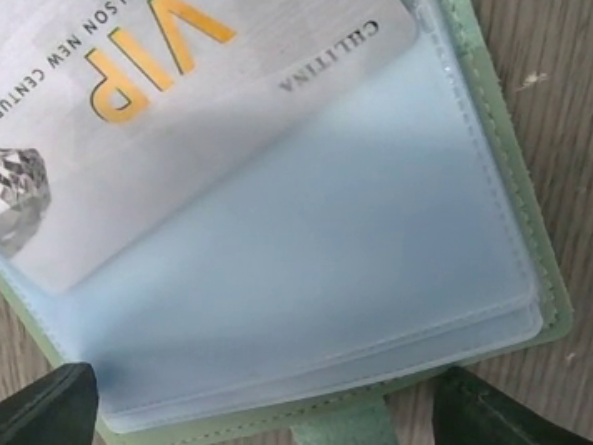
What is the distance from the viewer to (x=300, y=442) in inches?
5.98

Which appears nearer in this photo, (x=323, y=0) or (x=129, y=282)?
(x=323, y=0)

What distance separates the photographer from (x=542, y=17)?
12.0 cm

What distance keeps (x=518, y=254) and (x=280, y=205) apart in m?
0.040

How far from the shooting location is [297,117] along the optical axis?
0.404 ft

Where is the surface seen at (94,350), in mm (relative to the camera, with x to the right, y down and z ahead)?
(-42, 27, 147)

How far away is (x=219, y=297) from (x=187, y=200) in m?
0.018

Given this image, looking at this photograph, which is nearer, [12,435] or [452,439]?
[12,435]

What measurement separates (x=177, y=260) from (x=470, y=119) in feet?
0.183

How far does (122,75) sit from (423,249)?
0.057 meters

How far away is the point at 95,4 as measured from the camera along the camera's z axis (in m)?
0.114

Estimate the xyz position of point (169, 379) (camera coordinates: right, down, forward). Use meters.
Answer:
(-0.025, 0.031, 0.140)

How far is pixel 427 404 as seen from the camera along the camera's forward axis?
15.1 centimetres

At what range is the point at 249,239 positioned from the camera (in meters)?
0.125

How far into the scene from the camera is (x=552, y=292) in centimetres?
13.7

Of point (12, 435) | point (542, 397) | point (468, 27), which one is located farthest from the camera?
point (542, 397)

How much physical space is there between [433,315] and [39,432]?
0.069 meters

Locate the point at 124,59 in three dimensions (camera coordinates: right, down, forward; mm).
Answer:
(-28, -26, 118)

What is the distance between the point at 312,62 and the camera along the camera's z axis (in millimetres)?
118

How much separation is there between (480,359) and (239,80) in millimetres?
73

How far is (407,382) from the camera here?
0.483 ft

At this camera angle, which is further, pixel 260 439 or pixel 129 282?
pixel 260 439

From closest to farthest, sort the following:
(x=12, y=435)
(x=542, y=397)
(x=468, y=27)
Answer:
(x=12, y=435)
(x=468, y=27)
(x=542, y=397)
